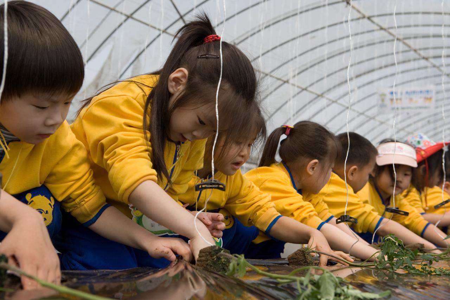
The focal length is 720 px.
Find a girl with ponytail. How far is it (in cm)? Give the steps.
Position in the image: (159, 143)
Opposite edges: (90, 267), (216, 35)
Size in pixels = sqrt((216 - 90)^2 + (267 - 35)^2) = 264 px
Real size: about 53.9 cm
Distance from the camera = focal length * real size / size in pixels = 720 * 53.9 / 264 = 147.0 cm
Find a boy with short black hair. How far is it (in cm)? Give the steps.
Position in the image: (356, 184)
Opposite edges: (337, 135), (381, 235)
Size in pixels = sqrt((381 - 337)^2 + (235 - 135)^2) = 109 px
Real size: about 37.5 cm
Distance from the camera = focal length * real size / size in pixels = 720 * 37.5 / 109 = 247.7 cm
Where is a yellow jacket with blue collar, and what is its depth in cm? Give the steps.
Position in the image: (131, 144)
Opposite edges: (93, 99), (175, 196)
Size in pixels = sqrt((175 - 93)^2 + (196 - 99)^2) = 127 px
Real size: about 25.9 cm
Distance from the camera = focal length * real size / size in pixels = 720 * 25.9 / 127 = 146.8 cm
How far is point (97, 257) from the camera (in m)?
1.484
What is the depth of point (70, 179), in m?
1.437
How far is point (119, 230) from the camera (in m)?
1.455
